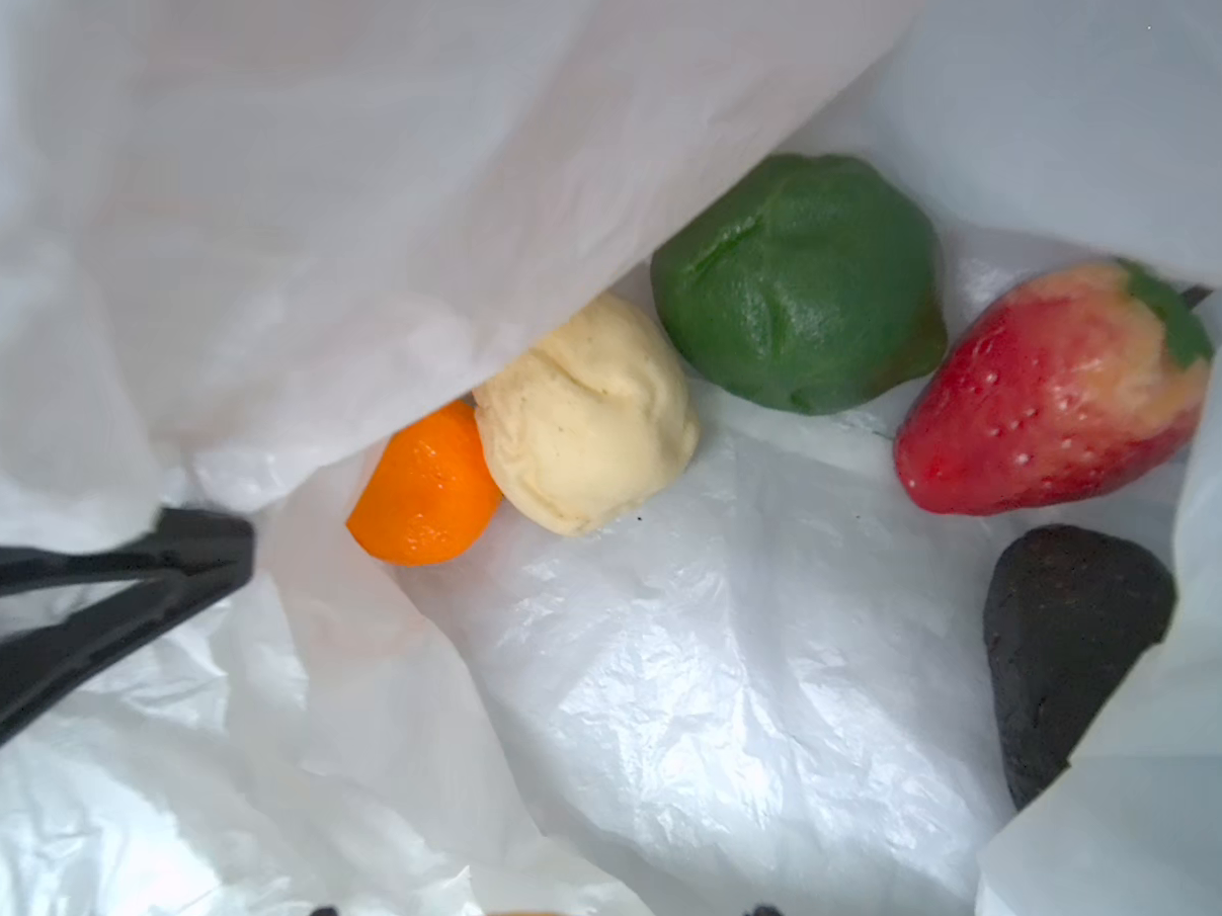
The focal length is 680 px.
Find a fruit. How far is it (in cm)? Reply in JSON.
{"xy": [1058, 407], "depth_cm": 17.3}
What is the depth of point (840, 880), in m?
0.228
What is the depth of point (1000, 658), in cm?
19.2
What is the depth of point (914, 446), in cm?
20.6
